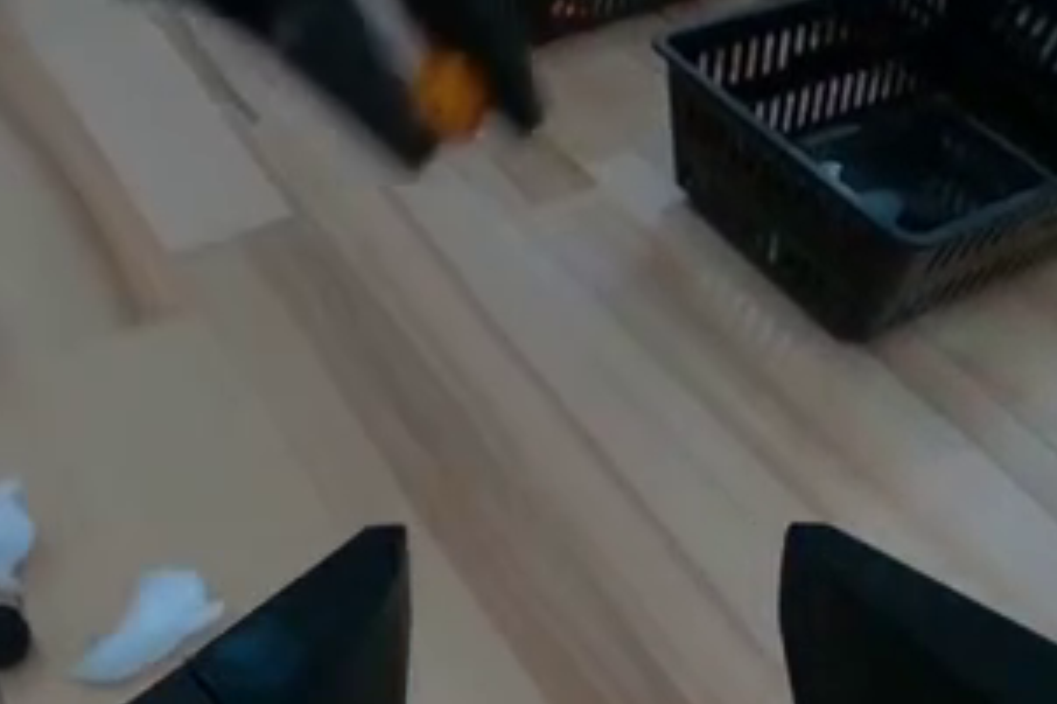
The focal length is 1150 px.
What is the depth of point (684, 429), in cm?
30.7
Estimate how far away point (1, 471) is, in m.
0.281
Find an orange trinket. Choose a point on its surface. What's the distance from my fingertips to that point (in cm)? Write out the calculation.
Where the fingertips would meet: pixel (598, 566), depth ≈ 10.9 cm
Orange trinket: pixel (449, 89), depth ≈ 24.4 cm
Forward = object depth - fingertip depth = 24.4 - 10.9 = 13.5 cm
Right of the fingertips ≈ -1.9 cm
Down from the fingertips ≈ -7.9 cm
Total distance = √(forward² + right² + down²) = √(13.5² + (-1.9)² + (-7.9)²) = 15.8 cm
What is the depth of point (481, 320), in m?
0.331
